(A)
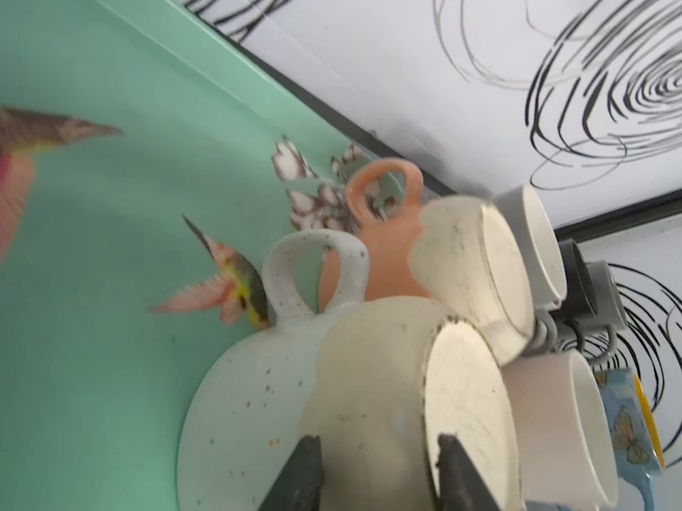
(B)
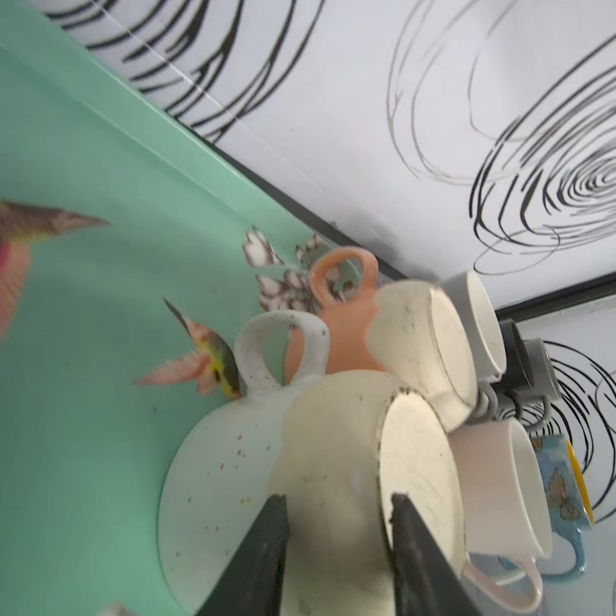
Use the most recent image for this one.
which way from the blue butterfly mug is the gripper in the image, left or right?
left
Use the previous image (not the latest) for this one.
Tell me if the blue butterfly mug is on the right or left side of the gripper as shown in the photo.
right
